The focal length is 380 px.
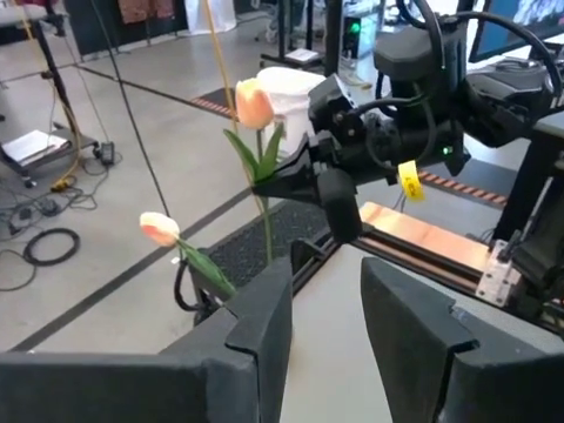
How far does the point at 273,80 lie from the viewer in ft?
7.797

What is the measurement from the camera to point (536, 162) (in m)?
0.996

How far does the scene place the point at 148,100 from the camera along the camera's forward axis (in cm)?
378.3

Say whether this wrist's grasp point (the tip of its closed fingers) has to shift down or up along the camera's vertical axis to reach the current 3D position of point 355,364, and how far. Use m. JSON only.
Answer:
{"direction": "down", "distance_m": 0.221}

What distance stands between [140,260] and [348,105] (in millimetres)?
1892

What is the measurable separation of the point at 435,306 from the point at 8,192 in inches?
120.03

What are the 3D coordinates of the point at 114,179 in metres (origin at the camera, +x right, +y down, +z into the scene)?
(-1.155, -0.223, 2.656)

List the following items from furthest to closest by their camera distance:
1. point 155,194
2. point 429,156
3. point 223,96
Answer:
1. point 223,96
2. point 155,194
3. point 429,156

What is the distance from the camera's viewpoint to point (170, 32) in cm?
532.8

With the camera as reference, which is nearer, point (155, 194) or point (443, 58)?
point (443, 58)

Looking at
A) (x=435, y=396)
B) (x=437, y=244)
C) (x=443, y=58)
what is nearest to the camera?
(x=435, y=396)

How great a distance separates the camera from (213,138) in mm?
3127

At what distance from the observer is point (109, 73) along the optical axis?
4.390 m

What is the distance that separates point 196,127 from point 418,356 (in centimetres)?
339.0

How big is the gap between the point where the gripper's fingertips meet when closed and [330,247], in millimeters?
688

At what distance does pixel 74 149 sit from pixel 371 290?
10.155ft

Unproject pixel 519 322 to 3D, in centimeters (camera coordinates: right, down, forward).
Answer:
(40.6, 18.9, 63.2)

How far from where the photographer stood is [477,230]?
6.890 ft

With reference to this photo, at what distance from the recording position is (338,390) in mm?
562

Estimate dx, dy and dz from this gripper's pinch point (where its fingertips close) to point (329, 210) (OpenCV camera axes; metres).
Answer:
(0.027, -0.021, 0.209)

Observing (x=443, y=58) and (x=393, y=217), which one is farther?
(x=393, y=217)

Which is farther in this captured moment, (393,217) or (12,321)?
(12,321)

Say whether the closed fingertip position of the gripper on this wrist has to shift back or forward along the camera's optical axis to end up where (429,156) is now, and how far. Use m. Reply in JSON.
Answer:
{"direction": "forward", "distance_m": 0.247}

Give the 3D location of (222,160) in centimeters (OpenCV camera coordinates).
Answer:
(-43.6, -37.7, 283.0)

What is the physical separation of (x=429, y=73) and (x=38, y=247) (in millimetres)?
2331

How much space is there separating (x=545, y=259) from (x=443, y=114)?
1.297 ft

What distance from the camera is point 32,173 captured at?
8.794 ft
